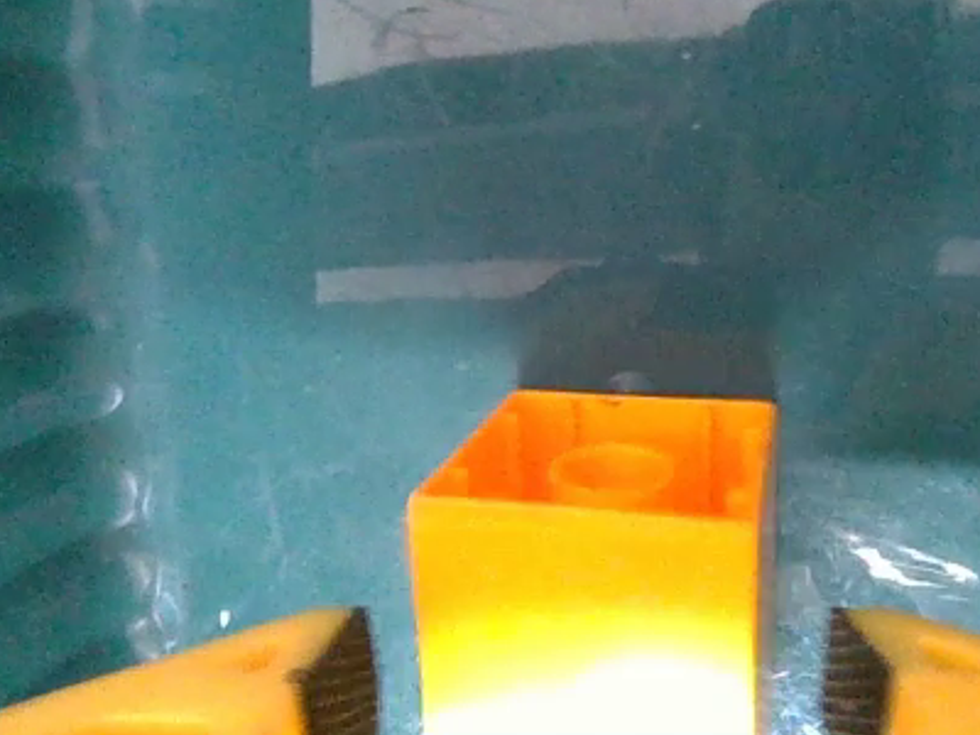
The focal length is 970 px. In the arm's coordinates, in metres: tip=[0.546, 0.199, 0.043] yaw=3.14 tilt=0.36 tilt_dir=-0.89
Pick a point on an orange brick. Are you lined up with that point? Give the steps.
Orange brick: pixel (591, 603)
Going straight down, the gripper lands at: (602, 656)
Offset right in the picture: about 0.001 m
Offset up in the picture: about 0.009 m
Picture right, in the arm's axes = (cos(yaw), sin(yaw)) = (cos(3.14), sin(3.14)) = (-1.000, 0.002)
Picture up, in the arm's axes = (-sin(yaw), cos(yaw)) = (-0.002, -1.000)
Move = offset right * picture right + offset up * picture up = 0.001 * (-1.000, 0.002) + 0.009 * (-0.002, -1.000) = (-0.001, -0.009) m
New position = tip + move = (0.546, 0.199) + (-0.001, -0.009) = (0.545, 0.190) m
Length of the move = sqrt((-0.001)^2 + (-0.009)^2) = 0.009 m
Lined up (within 0.02 m)? 0.009 < 0.02, so yes
